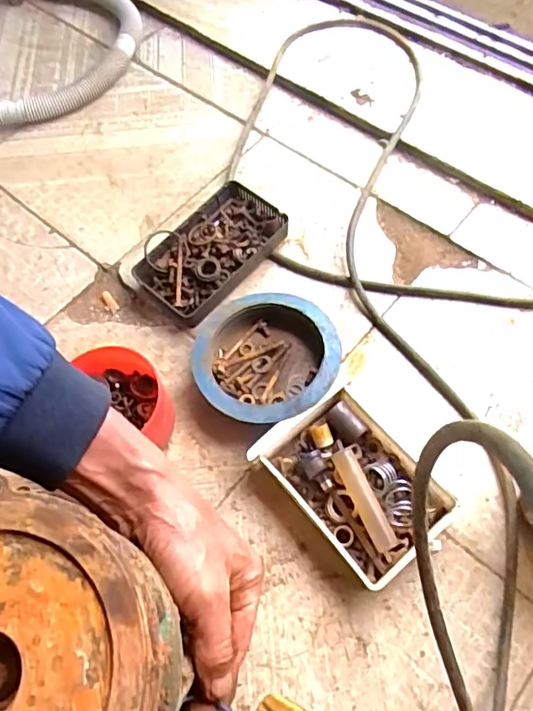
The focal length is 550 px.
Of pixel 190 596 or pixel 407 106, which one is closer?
pixel 190 596

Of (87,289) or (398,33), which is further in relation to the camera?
(398,33)

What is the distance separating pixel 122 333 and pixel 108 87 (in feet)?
1.307

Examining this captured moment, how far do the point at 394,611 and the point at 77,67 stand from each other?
82.6 cm

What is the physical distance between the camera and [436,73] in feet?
2.556

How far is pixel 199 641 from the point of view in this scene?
0.992 ft

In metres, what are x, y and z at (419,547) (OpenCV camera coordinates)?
(0.092, 0.116, 0.337)

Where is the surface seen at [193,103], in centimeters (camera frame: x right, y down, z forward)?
(-10.5, -36.4, 78.4)

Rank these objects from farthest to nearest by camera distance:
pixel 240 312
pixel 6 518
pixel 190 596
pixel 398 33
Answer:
1. pixel 398 33
2. pixel 240 312
3. pixel 190 596
4. pixel 6 518

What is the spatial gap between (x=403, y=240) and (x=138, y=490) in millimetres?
495

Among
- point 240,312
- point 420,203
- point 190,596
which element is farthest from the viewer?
point 420,203

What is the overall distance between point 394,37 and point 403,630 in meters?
0.786

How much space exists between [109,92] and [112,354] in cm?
44.5

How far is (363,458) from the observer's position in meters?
0.559

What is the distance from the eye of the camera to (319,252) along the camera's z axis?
0.683 metres

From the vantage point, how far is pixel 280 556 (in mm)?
530

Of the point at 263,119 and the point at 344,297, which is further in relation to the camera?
the point at 263,119

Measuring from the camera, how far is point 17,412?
0.302m

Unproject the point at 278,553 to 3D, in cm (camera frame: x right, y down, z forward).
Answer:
(1.2, 18.8, 53.2)

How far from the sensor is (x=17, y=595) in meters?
0.248

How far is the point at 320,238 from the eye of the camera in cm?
68.8

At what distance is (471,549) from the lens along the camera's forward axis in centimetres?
52.8

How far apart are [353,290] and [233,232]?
162 mm
